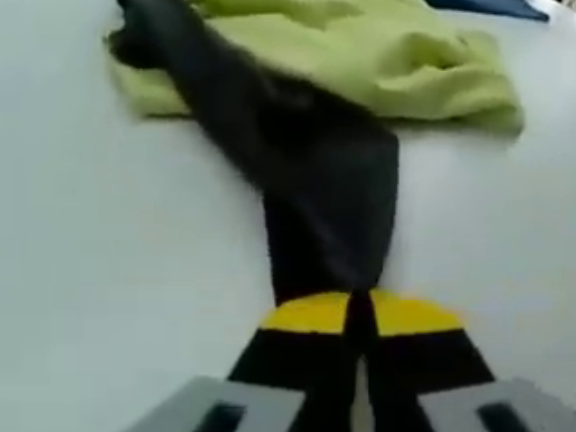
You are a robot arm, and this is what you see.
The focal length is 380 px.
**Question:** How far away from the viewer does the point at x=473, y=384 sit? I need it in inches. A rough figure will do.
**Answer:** 3 in, roughly.

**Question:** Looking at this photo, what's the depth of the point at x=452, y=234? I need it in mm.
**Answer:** About 164 mm from the camera.

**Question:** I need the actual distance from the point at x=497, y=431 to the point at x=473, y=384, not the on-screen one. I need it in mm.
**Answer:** About 16 mm.

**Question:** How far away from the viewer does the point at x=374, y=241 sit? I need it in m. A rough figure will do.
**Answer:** Around 0.14 m.

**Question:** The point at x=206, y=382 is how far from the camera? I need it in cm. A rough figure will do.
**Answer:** The camera is 8 cm from the point at x=206, y=382.

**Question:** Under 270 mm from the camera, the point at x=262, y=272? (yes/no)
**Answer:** yes

